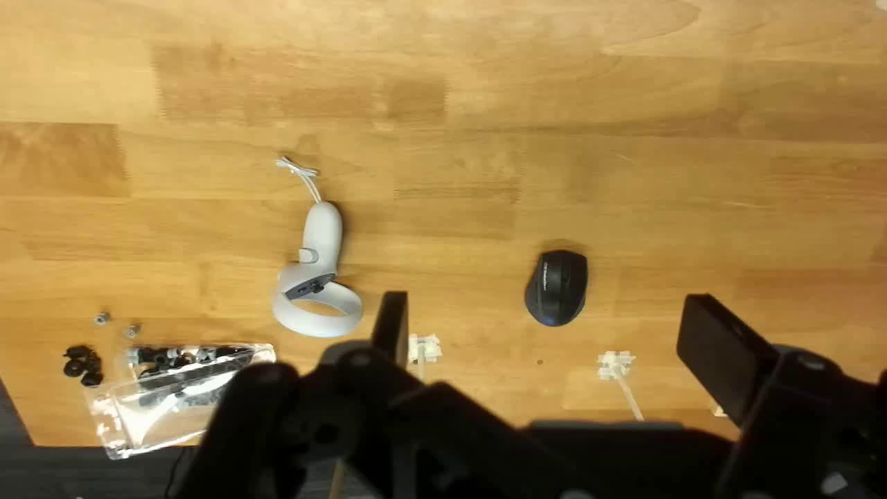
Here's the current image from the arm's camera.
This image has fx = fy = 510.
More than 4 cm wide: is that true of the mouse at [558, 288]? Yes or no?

Yes

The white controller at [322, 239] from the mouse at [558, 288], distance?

Somewhere around 26.3 cm.

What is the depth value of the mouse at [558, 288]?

About 56.9 cm from the camera.

